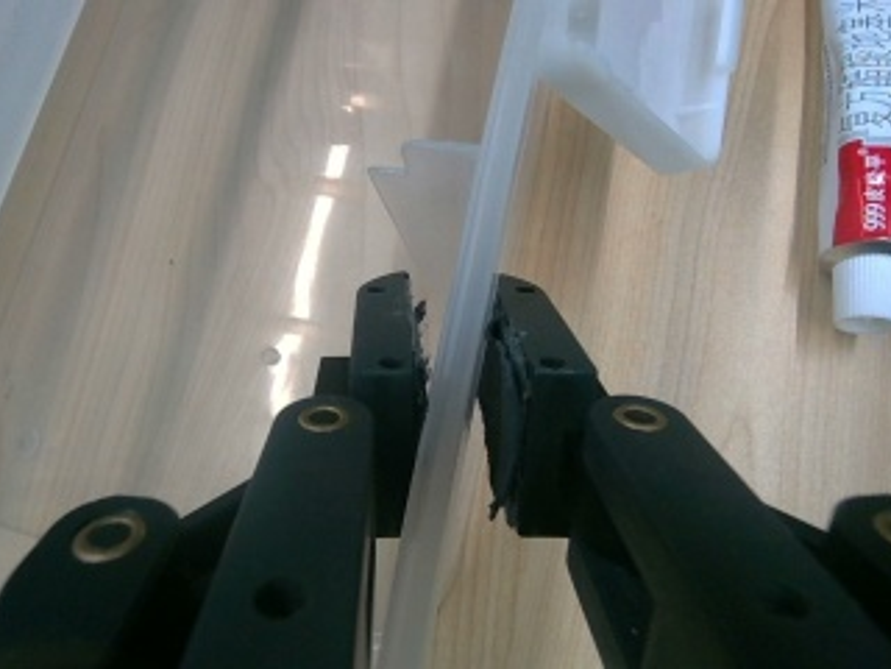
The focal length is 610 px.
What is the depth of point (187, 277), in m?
0.199
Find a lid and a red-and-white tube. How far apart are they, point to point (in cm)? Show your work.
Lid: pixel (870, 274), depth ≈ 14.3 cm
Red-and-white tube: pixel (878, 32), depth ≈ 15.9 cm
Gap across the image ≈ 6.7 cm
Depth gap = 15.9 - 14.3 = 1.6 cm
Total distance = sqrt(gap across the image^2 + depth gap^2) = sqrt(6.7^2 + 1.6^2) = 6.9 cm
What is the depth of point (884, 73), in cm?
15.3
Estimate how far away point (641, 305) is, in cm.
16.8
